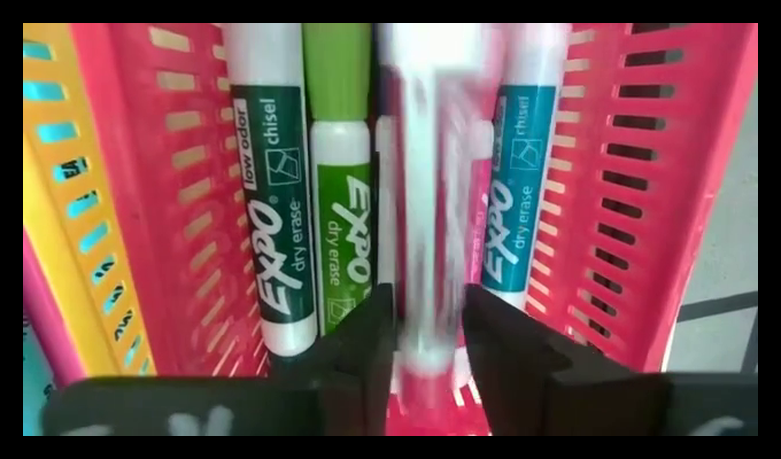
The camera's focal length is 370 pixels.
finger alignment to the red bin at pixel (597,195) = 4.7 cm to the right, then 2.9 cm up.
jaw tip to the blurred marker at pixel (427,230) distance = 2.3 cm.
